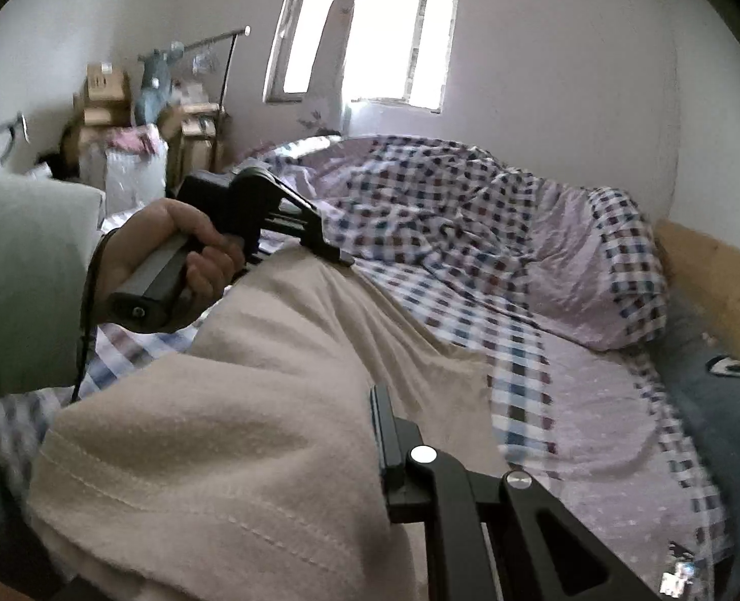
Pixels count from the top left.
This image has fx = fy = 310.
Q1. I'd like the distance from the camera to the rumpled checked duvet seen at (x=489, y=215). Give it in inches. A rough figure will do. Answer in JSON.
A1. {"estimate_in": 32}

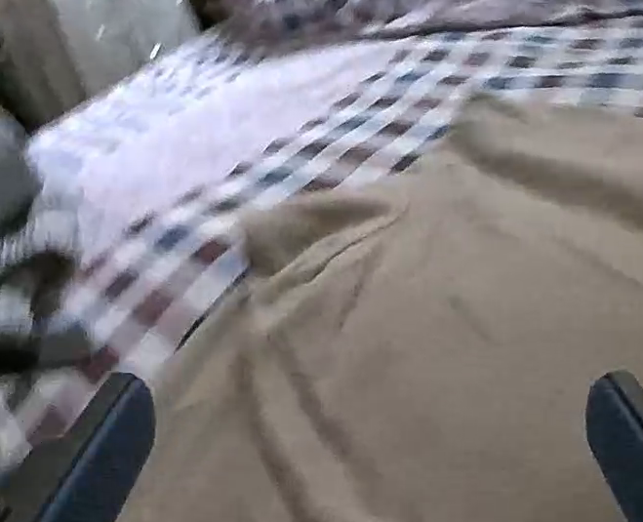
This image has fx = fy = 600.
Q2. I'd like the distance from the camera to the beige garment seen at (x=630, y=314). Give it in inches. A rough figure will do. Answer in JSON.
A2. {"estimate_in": 8}

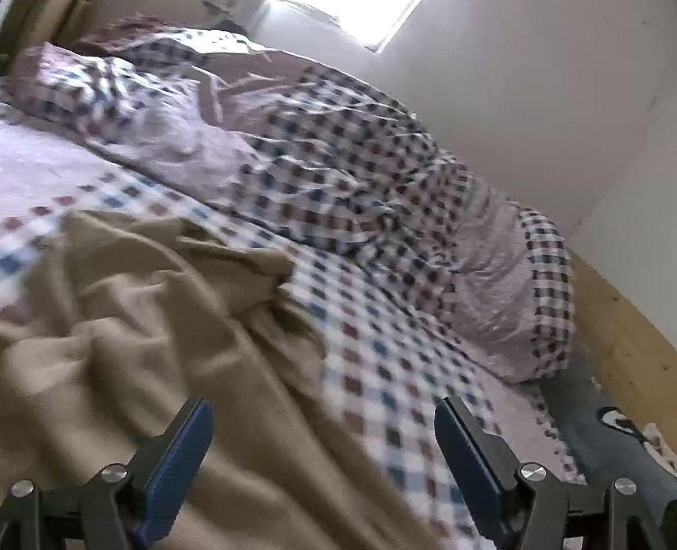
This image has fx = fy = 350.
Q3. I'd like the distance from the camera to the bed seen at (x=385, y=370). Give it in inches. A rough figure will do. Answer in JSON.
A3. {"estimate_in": 17}

